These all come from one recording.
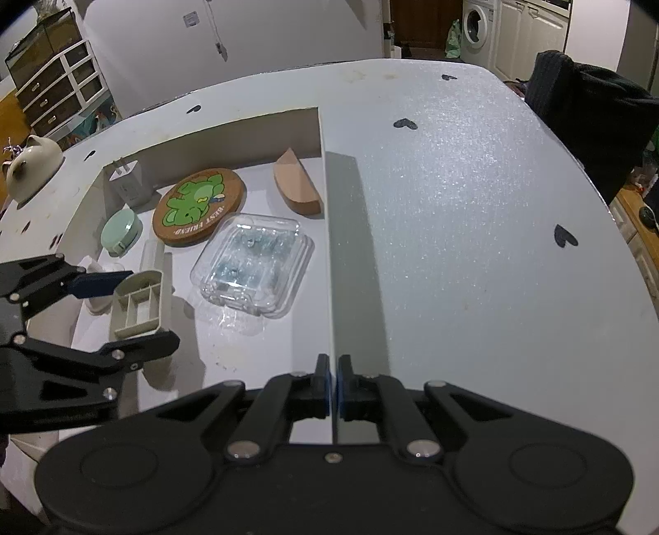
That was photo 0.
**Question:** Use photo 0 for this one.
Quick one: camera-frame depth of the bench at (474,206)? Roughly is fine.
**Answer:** about 0.24 m

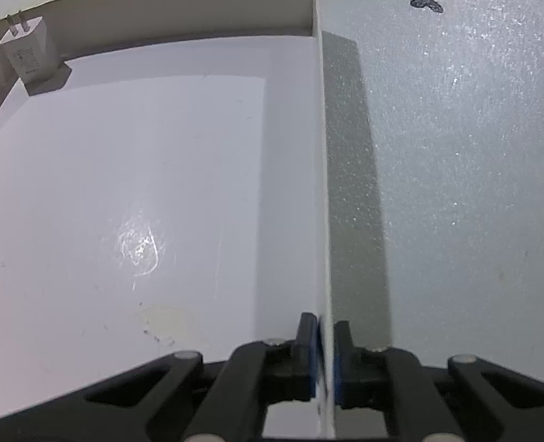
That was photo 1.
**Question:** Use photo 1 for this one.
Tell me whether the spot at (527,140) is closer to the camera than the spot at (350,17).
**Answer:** yes

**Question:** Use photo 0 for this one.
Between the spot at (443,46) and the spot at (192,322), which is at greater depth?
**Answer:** the spot at (443,46)

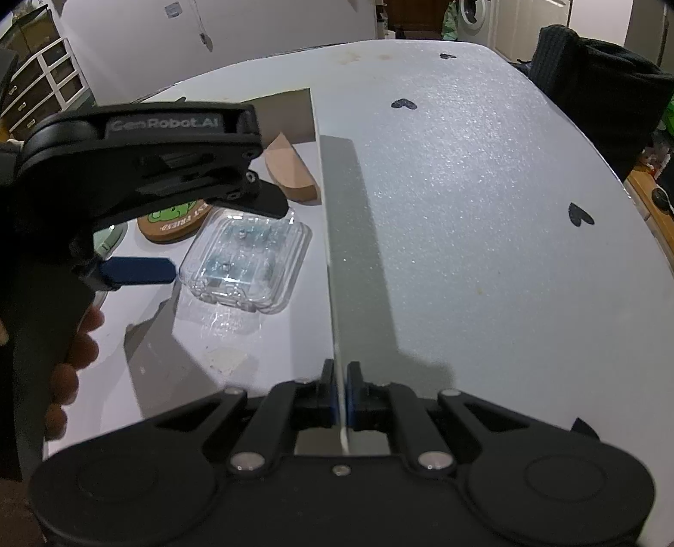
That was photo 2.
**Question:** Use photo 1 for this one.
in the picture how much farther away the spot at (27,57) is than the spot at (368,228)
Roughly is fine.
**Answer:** about 0.06 m

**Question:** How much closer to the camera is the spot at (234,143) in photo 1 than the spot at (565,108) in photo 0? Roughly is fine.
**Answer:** 0.08 m

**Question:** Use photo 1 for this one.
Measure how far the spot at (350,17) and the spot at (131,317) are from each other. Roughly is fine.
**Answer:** about 0.25 m

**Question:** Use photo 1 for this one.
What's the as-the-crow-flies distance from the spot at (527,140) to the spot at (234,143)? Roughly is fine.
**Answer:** about 0.17 m

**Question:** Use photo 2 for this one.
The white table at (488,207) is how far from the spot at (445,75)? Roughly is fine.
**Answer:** about 0.25 m

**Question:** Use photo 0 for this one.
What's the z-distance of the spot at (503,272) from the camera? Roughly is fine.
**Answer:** about 0.20 m

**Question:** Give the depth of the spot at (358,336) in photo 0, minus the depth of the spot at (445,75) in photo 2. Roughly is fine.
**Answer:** -0.15 m

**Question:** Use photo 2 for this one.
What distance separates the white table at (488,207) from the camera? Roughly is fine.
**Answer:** about 0.22 m

